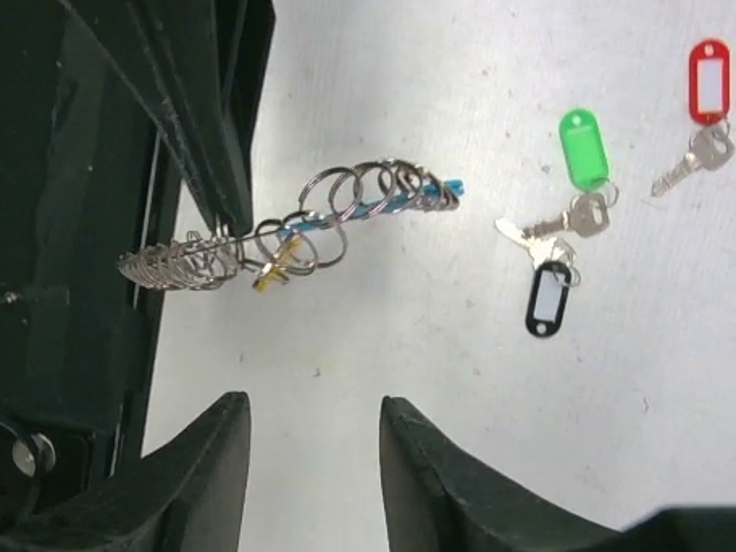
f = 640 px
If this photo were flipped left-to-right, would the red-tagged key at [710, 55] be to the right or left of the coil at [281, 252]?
left
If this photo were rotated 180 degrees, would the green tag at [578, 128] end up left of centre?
yes
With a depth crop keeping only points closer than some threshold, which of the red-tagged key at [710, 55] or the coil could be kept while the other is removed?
the coil
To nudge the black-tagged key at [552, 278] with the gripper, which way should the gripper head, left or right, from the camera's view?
right
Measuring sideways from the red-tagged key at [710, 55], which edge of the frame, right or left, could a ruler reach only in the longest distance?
left
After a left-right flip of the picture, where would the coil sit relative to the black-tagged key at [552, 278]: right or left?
right
